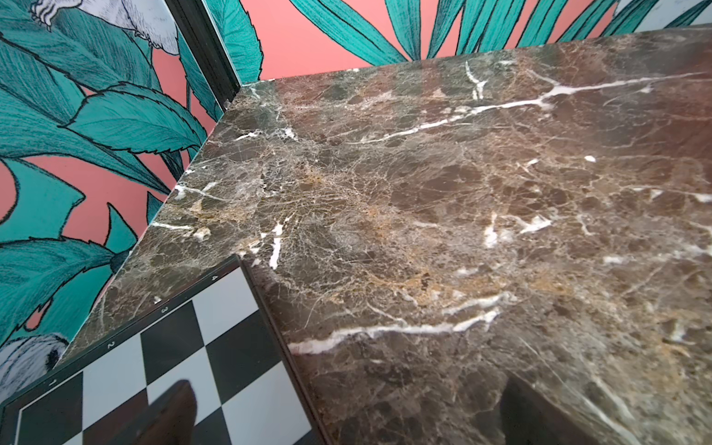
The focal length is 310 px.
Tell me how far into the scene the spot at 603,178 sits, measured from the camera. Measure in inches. Somewhere near 8.4 inches.
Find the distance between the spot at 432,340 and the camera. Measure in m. Around 0.170 metres.
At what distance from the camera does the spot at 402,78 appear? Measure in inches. It's roughly 13.4 inches from the lens.
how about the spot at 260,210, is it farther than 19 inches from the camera nope
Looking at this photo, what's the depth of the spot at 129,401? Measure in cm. Approximately 15.0 centimetres.
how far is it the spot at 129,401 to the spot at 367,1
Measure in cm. Just about 40.0 centimetres.
